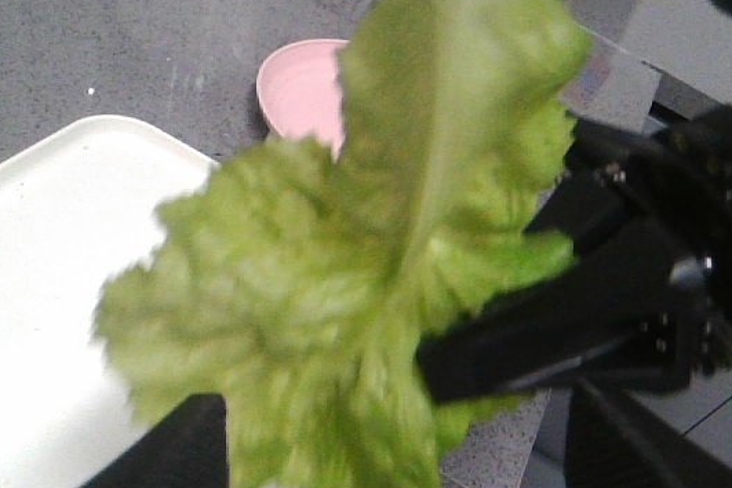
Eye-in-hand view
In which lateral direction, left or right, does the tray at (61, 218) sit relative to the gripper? left
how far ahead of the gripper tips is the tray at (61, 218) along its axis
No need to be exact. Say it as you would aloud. twenty-seven centimetres
